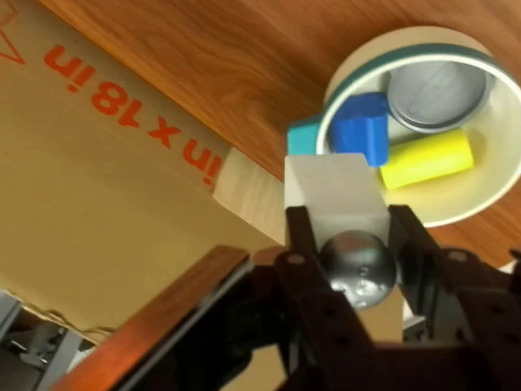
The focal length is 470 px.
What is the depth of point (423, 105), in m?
0.33
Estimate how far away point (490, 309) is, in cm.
9.7
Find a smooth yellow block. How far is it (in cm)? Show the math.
Position in the image: (431, 157)
Opposite edges: (380, 170), (469, 146)
Size in pixels = sqrt((469 - 380)**2 + (170 - 146)**2) = 92 px
Real size ~ 6.1 cm
Depth = focal length * real size / size in pixels = 470 * 6.1 / 92 = 31.2 cm
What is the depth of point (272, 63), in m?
0.33
